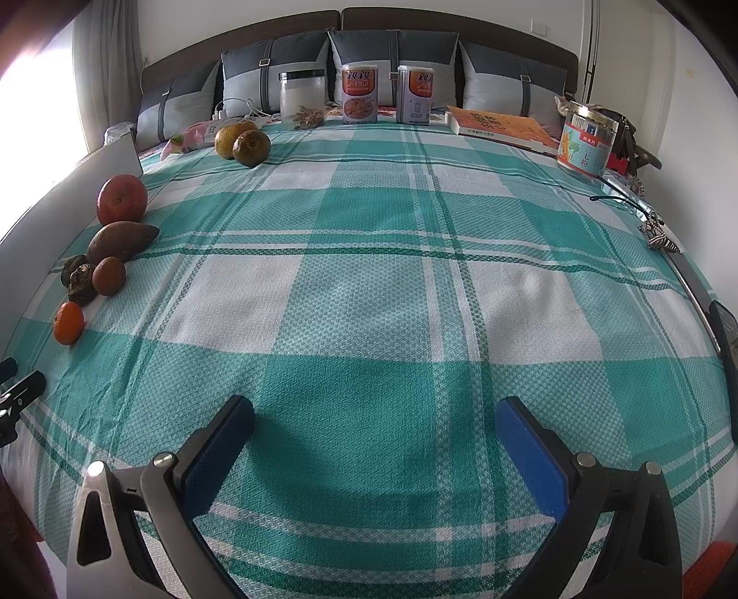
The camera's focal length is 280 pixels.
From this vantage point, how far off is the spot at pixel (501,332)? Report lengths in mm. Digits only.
133
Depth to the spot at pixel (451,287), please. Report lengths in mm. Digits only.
154
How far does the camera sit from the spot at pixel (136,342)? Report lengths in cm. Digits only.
12.6
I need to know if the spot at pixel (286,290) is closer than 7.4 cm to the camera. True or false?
False.
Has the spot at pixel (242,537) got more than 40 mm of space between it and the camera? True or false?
True.
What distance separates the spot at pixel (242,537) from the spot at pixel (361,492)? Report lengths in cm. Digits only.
5.0
